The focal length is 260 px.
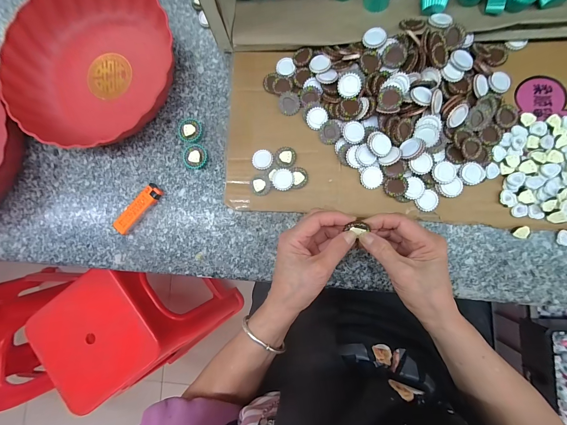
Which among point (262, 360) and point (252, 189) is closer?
point (262, 360)

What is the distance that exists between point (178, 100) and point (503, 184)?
17.55 inches

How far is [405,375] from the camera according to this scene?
12.08 inches

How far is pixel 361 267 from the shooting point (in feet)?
1.101

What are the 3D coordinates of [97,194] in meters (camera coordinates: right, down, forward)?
(-0.273, -0.027, 0.379)

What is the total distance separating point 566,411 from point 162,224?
90.3cm

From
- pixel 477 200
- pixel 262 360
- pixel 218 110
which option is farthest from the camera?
pixel 218 110

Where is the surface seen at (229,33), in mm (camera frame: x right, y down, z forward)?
(-70, -235, 339)

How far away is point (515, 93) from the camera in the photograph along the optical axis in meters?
0.328

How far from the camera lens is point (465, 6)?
324mm

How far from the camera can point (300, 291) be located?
26.4 centimetres

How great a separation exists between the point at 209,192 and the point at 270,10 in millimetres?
265

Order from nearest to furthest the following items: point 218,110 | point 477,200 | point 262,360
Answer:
point 262,360 < point 477,200 < point 218,110

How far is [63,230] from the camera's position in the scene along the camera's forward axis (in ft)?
1.242

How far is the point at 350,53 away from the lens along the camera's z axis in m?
0.325

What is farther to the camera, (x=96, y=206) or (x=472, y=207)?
(x=96, y=206)

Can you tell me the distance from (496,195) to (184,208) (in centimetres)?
40.5

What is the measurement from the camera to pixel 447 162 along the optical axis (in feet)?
1.039

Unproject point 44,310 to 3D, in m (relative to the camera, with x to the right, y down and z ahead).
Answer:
(-0.603, 0.246, 0.653)

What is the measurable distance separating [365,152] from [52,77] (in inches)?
18.43

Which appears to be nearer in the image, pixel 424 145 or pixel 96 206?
pixel 424 145

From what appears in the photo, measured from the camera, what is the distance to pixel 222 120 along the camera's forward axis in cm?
37.0

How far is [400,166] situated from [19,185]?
1.786ft
